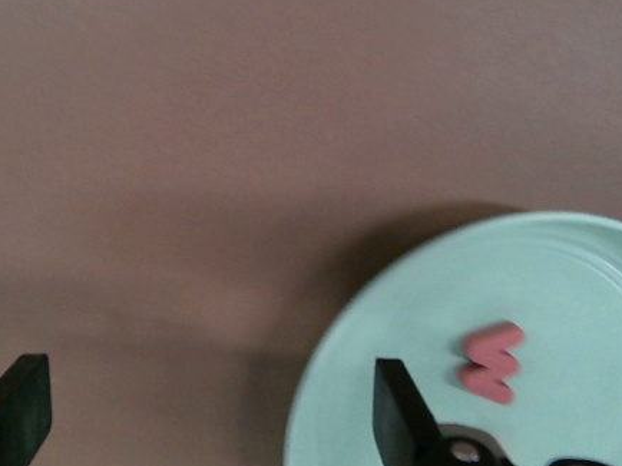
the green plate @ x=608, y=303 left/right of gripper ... right
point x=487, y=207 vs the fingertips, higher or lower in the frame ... higher
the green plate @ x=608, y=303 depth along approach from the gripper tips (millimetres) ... 72
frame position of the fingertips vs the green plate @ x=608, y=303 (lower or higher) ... lower
